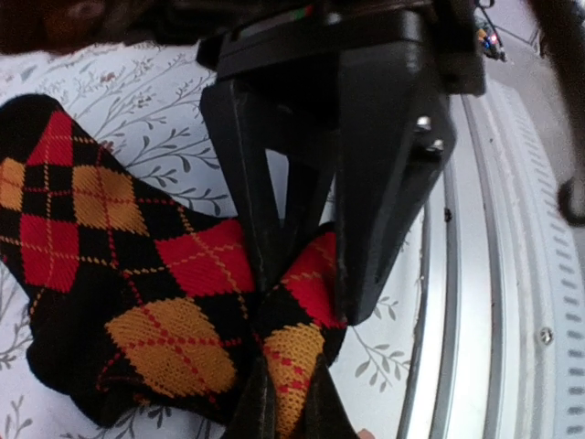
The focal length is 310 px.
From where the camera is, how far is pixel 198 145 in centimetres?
16.6

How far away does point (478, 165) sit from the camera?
186mm

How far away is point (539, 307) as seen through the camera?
12.9 centimetres

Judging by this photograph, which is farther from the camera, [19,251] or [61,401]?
[19,251]

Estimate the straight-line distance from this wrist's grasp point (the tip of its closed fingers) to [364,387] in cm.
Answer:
3.4

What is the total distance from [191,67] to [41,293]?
0.615ft

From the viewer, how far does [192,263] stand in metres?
0.113

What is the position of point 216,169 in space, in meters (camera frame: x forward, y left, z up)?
(0.158, 0.038, 0.024)

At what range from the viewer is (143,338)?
0.093 metres

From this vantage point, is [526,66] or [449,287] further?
[526,66]

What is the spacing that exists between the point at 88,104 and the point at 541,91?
50.0cm

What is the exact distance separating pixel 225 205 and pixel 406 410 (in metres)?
0.121

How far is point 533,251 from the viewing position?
0.149m

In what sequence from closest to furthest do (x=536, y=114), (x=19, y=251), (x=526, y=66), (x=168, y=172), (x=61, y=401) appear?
(x=61, y=401) → (x=19, y=251) → (x=168, y=172) → (x=536, y=114) → (x=526, y=66)

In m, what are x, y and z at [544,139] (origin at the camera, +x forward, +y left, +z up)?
(0.226, -0.246, 0.073)

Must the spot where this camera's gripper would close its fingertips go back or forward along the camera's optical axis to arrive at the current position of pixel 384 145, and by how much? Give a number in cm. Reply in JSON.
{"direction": "back", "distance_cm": 2.4}

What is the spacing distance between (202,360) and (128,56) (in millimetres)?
251

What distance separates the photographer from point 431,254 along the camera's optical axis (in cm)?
14.3

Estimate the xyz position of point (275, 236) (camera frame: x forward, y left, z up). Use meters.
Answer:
(0.113, 0.005, -0.008)

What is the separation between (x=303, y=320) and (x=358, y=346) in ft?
0.141

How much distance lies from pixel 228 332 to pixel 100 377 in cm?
5.0

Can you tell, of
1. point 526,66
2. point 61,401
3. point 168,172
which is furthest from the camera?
point 526,66

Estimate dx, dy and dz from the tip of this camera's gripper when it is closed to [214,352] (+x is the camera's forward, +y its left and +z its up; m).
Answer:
(0.001, 0.025, 0.006)

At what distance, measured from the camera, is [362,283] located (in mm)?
86

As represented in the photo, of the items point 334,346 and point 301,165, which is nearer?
point 334,346

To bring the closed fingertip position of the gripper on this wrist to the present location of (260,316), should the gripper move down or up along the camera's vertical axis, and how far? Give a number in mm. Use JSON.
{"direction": "up", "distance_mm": 21}

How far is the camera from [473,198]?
168 mm
